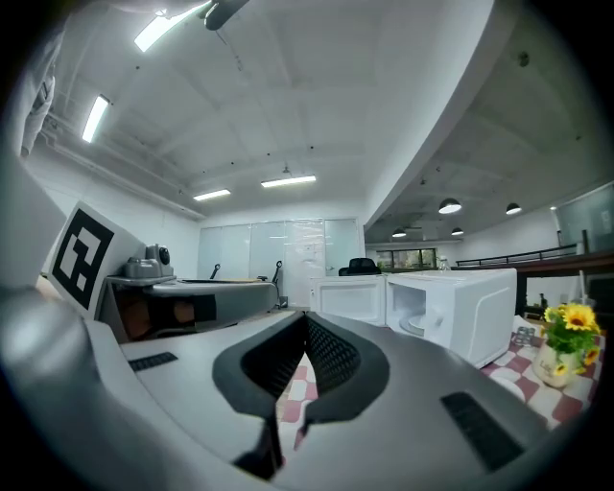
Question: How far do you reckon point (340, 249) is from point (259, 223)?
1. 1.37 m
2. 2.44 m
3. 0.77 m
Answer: 2.

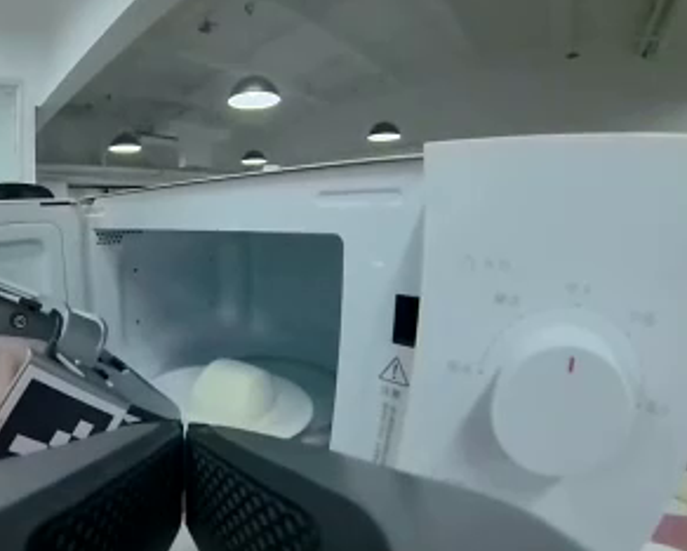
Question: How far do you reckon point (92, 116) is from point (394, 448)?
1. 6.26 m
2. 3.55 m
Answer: 1.

